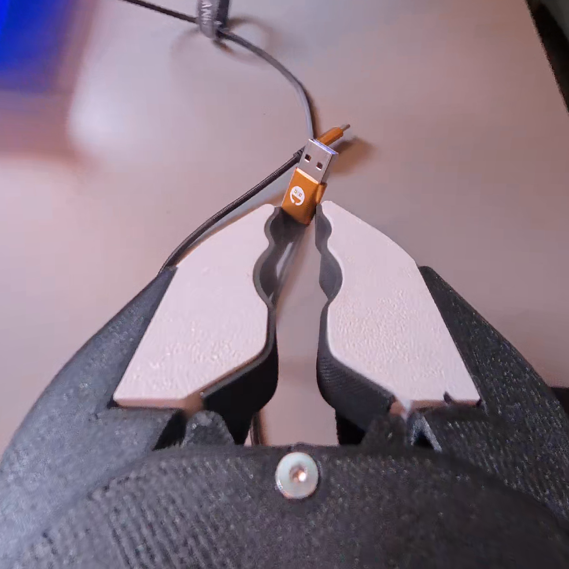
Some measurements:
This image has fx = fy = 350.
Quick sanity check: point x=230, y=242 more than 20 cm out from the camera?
No
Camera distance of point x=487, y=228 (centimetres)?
21.0 cm
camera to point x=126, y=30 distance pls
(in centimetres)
22.0 cm
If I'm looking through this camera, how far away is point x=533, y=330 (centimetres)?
20.7 cm
